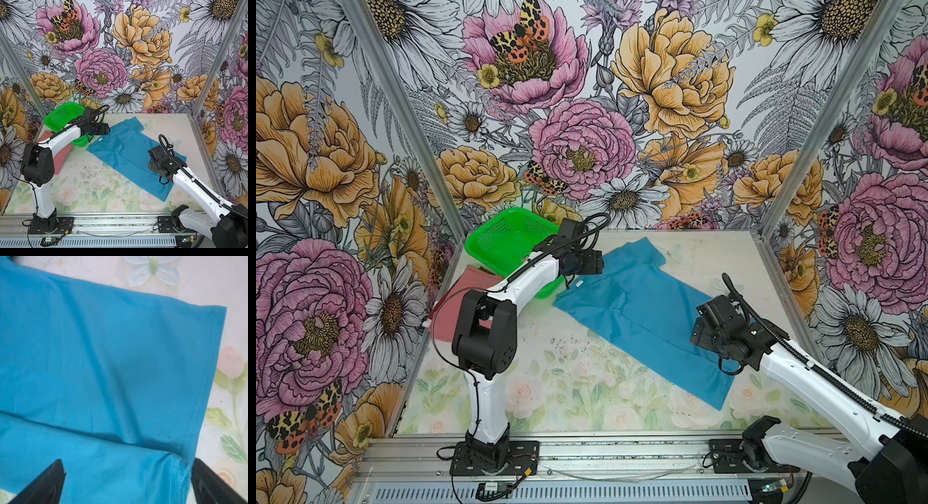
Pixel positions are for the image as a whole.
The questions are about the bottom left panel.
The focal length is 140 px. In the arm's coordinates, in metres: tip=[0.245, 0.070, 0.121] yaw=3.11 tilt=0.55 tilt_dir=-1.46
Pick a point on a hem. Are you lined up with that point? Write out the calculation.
Hem: at (210, 384)
Where the gripper would land: (133, 429)
Error right in the picture ~ 0.117 m
Error up in the picture ~ 0.062 m
Picture right, in the arm's axes = (cos(yaw), sin(yaw)) = (cos(3.11), sin(3.11)) = (-1.000, 0.032)
Picture up, in the arm's axes = (-sin(yaw), cos(yaw)) = (-0.032, -1.000)
Move = error right * picture right + error up * picture up = 0.117 * (-1.000, 0.032) + 0.062 * (-0.032, -1.000) = (-0.119, -0.058) m
New position = tip + move = (0.245, 0.070) + (-0.119, -0.058) = (0.126, 0.012) m
Distance to move = sqrt((-0.119)**2 + (-0.058)**2) = 0.132 m
Lined up (within 0.02 m)? 0.132 >= 0.02, so no
